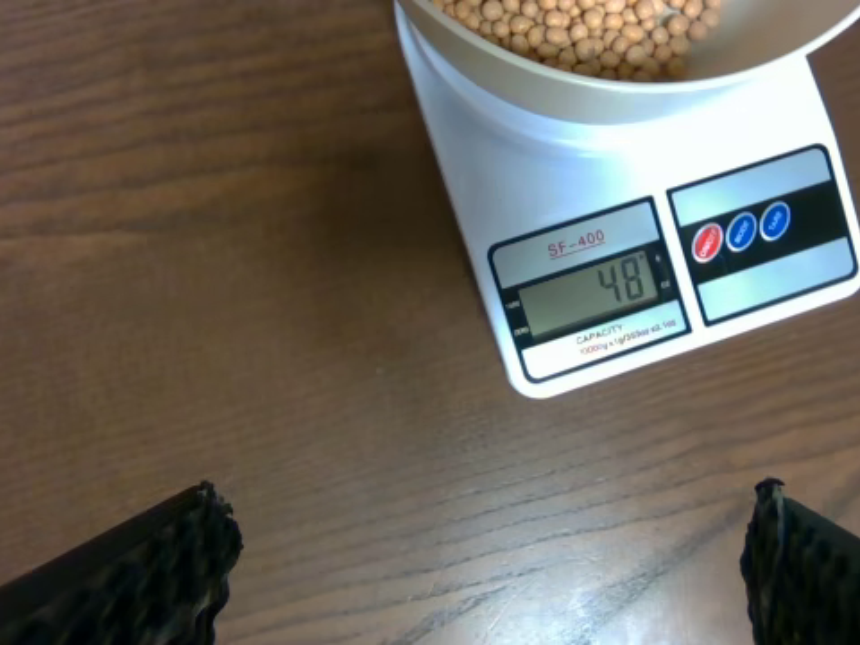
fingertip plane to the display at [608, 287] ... 136 mm.
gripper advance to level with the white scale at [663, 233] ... 146 mm.
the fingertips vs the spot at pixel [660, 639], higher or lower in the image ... Higher.
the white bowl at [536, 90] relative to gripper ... Right 12 mm, up 60 mm and forward 99 mm.
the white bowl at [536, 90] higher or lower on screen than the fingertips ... Higher.
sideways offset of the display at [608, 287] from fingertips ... Right 44 mm.
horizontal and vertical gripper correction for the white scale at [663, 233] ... Right 65 mm and up 5 mm.
